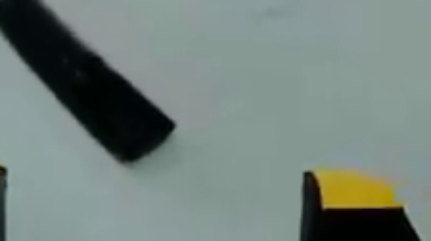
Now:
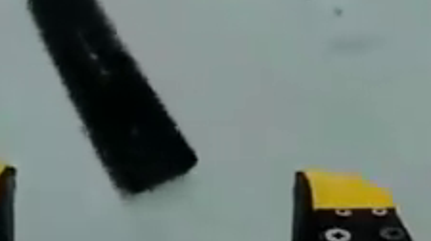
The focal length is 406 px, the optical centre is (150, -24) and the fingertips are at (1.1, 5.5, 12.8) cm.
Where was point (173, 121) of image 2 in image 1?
[147, 99]
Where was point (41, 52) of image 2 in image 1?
[18, 64]
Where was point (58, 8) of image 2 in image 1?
[26, 28]
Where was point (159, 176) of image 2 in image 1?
[145, 144]
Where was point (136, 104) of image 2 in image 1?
[113, 93]
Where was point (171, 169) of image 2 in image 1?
[152, 137]
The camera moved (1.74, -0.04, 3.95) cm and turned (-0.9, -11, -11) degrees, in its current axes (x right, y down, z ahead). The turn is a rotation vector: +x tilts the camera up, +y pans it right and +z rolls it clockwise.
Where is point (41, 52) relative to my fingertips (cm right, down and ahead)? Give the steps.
In image 1: (18, 64)
Lens distortion: too large to triangulate
Estimated depth ≈ 22.1 cm
Right of the camera ≈ -6.2 cm
Down from the camera ≈ 4.3 cm
From the fingertips = (right, down, depth) - fingertips = (-6.2, 4.3, 22.1) - (1.1, 5.5, 12.8) = (-7.3, -1.2, 9.3) cm
Would closing now pinch that exact spot? no
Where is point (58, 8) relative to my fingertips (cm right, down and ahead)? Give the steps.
In image 1: (26, 28)
Lens distortion: too large to triangulate
Estimated depth ≈ 23.9 cm
Right of the camera = (x - centre x) · depth / focal length = (58 - 150) · 23.9 / 406 = -5.4 cm
Down from the camera = (y - centre y) · depth / focal length = (8 - (-24)) · 23.9 / 406 = 1.9 cm
From the fingertips = (right, down, depth) - fingertips = (-5.4, 1.9, 23.9) - (1.1, 5.5, 12.8) = (-6.5, -3.6, 11.1) cm
Would closing now pinch that exact spot? no
